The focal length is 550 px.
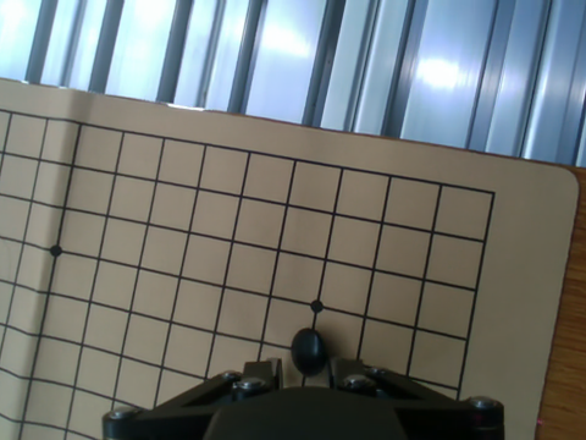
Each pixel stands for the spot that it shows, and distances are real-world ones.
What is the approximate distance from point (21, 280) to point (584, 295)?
0.28 m

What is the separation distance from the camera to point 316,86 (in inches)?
10.94

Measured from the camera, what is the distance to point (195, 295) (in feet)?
0.92

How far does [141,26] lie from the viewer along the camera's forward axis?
30.0cm

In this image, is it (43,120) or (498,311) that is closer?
(498,311)

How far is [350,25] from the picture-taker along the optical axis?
0.904 ft

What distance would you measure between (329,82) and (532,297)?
0.14 metres

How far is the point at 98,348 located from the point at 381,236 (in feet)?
0.52

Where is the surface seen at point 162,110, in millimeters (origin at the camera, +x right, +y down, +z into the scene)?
(-68, -57, 290)

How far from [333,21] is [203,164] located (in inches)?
3.86

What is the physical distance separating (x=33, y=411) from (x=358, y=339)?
0.580 feet

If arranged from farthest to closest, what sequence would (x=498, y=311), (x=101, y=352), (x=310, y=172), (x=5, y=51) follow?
(x=5, y=51), (x=101, y=352), (x=310, y=172), (x=498, y=311)

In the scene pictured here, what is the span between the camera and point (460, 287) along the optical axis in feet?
0.83

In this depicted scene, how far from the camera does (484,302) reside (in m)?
0.25

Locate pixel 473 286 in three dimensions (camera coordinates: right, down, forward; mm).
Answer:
(83, 31, 252)

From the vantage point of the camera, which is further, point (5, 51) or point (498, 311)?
point (5, 51)

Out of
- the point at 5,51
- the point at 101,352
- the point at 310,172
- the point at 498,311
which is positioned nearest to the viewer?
the point at 498,311

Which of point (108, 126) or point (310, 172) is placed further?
point (108, 126)

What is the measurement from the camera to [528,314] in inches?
9.69

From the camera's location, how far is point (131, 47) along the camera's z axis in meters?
0.30

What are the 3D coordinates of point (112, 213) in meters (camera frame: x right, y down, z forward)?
(-0.094, -0.004, 0.293)

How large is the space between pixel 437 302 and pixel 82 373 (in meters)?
0.18

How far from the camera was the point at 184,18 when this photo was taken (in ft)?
0.97
